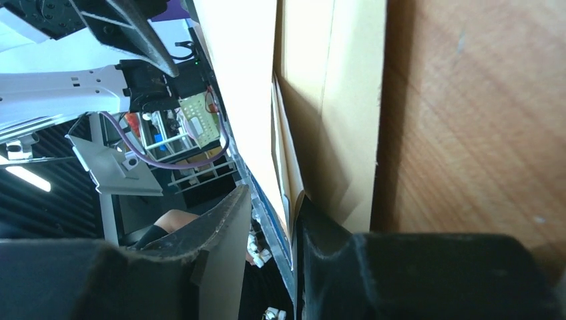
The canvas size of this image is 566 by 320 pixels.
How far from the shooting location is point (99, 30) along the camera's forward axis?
7.98 inches

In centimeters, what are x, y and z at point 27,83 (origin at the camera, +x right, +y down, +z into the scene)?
(-34.6, -10.3, 38.7)

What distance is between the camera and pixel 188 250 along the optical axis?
0.234 feet

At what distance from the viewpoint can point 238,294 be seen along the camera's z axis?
12.2cm

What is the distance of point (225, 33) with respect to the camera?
0.700 feet

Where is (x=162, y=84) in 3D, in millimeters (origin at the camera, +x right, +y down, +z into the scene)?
(-201, -127, 488)

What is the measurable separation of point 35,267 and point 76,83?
1.609 ft

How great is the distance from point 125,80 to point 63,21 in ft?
0.61

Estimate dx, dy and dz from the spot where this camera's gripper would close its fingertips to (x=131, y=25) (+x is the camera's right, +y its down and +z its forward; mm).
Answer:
(-86, -100, 26)

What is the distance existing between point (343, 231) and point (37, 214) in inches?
153.96

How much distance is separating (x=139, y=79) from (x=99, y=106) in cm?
7.6

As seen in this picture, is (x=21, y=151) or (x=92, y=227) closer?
(x=21, y=151)

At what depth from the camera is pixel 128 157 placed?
3.257 feet

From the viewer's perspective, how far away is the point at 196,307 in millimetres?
63

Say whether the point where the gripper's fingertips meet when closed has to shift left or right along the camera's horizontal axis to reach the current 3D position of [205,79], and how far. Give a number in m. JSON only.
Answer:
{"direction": "left", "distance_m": 0.126}

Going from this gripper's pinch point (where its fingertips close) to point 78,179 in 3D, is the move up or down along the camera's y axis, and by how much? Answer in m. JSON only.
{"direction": "down", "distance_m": 0.251}

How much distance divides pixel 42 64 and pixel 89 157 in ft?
0.87

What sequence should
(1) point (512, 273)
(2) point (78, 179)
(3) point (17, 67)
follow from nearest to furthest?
(1) point (512, 273)
(3) point (17, 67)
(2) point (78, 179)

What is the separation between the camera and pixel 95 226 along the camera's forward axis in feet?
12.33

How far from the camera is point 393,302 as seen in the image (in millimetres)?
29

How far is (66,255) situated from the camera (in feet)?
0.11

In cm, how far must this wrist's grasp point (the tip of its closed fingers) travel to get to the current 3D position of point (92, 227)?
441.1

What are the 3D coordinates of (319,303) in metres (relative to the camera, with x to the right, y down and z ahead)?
(0.008, 0.031, 0.060)

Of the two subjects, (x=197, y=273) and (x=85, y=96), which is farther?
(x=85, y=96)

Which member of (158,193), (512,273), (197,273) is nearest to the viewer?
(512,273)

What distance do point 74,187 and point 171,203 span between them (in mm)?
1193

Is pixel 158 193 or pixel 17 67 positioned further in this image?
pixel 158 193
